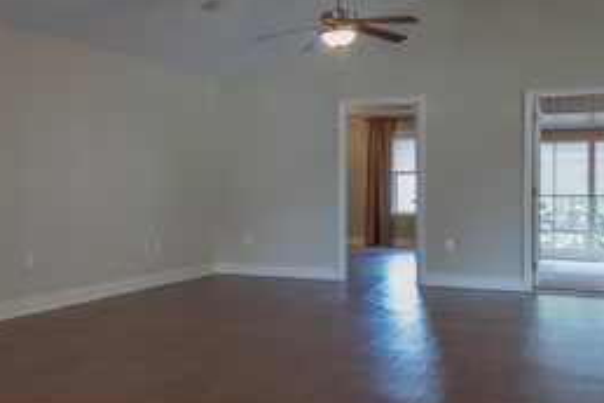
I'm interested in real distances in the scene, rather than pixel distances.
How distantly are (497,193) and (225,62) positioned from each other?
3.44m

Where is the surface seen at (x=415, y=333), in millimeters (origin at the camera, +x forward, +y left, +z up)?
(6442, -840, -1040)

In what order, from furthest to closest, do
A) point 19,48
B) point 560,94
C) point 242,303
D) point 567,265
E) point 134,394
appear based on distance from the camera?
point 567,265 > point 560,94 > point 242,303 > point 19,48 > point 134,394

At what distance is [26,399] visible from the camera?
13.1 feet

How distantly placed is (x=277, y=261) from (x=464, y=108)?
2868mm

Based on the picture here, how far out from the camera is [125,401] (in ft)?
13.4

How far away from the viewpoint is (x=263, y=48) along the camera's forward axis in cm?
929

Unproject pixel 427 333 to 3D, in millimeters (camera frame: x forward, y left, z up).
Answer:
(6455, -929, -1038)

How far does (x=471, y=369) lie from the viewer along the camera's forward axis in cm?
528

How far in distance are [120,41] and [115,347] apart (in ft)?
11.3

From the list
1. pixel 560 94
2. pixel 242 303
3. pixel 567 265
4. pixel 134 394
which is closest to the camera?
pixel 134 394

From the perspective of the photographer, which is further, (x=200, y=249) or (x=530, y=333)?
(x=200, y=249)

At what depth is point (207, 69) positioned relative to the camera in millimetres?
9477

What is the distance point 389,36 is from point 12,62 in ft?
10.3

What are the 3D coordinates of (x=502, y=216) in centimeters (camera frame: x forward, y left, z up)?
(924, -212, -16)

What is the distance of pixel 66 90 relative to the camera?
7.05 metres

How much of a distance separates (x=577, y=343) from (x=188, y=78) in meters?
5.24

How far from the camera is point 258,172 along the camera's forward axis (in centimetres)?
1001

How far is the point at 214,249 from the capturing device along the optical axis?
33.3ft

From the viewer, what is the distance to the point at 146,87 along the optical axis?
27.7 ft

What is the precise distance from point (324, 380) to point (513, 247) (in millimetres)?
4973

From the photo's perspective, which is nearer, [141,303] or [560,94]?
[141,303]
